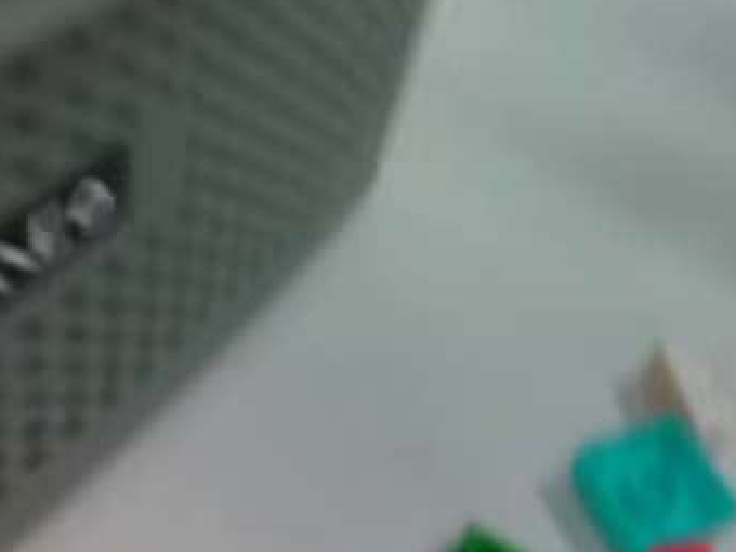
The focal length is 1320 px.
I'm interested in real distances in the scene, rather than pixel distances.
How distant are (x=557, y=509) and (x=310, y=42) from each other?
0.444ft

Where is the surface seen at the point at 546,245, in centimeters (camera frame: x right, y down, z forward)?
(5.5, -0.9, 40.0)

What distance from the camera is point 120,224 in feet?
0.826

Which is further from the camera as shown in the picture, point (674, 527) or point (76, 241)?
point (674, 527)

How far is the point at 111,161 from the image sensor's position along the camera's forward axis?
0.777 feet

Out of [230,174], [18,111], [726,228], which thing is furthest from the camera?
[726,228]

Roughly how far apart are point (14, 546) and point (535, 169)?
7.90 inches

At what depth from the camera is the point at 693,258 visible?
0.407 meters

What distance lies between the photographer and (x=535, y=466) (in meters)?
0.343

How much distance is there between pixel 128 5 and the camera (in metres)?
0.213

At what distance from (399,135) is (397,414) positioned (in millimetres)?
113

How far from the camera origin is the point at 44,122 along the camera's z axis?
0.213 m

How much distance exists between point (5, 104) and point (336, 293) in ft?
0.592

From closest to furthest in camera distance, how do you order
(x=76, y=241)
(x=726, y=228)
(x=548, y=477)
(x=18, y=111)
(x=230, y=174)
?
(x=18, y=111) → (x=76, y=241) → (x=230, y=174) → (x=548, y=477) → (x=726, y=228)

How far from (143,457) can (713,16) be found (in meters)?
0.298

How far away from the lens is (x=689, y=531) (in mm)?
322

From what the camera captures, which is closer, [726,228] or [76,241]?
[76,241]

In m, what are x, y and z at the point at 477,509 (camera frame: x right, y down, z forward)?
(0.027, 0.058, 0.332)

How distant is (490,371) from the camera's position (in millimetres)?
363

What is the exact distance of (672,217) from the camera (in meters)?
0.419

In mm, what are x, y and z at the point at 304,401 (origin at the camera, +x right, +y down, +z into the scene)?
(-16, 33, 346)

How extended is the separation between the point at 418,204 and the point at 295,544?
0.126m

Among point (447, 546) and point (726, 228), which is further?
point (726, 228)
